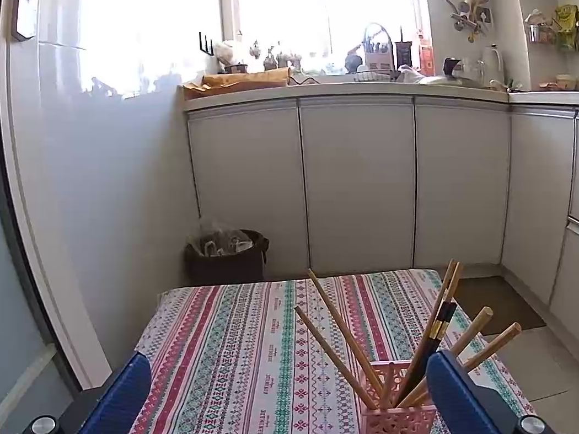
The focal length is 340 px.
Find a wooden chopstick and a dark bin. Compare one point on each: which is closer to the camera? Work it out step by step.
Wooden chopstick: pixel (378, 383), depth ≈ 32.6 cm
Dark bin: pixel (242, 266), depth ≈ 104.2 cm
Compare the depths: 32.6 < 104.2
Closer to the camera: wooden chopstick
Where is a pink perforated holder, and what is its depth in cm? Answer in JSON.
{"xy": [396, 433], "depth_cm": 29.7}
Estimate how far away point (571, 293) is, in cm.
76.9
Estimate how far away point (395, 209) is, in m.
1.20
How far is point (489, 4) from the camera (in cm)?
118.7
